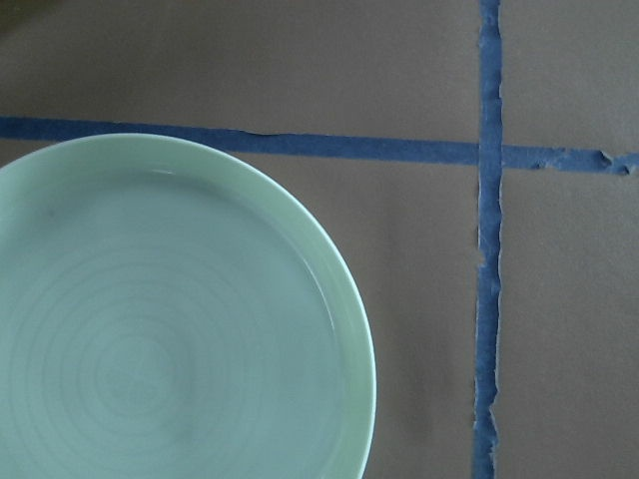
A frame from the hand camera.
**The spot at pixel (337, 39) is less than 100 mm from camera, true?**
No.

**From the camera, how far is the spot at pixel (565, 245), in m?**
Roughly 0.190 m.

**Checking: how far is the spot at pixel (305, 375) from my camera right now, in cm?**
Roughly 18.1 cm.

